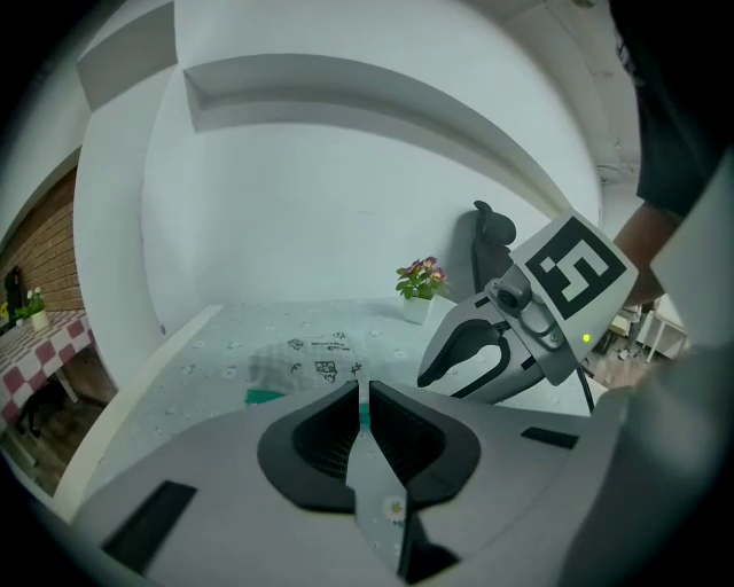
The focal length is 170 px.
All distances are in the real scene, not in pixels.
line length the point at [424, 219] to the point at [357, 289] ... 371 mm.
camera-nearest of the point at [251, 210] and the point at [424, 219] ... The point at [251, 210].
range to the point at [366, 150] ... 476 mm.
distance camera to the point at [223, 357] ... 235 mm.
sensor-to-point at [346, 226] distance ... 536 mm.
the point at [382, 352] camera depth ... 296 mm.
depth to the point at [357, 289] ... 609 mm.
Euclidean distance the point at [223, 357] to the point at [251, 210] ... 419 mm.
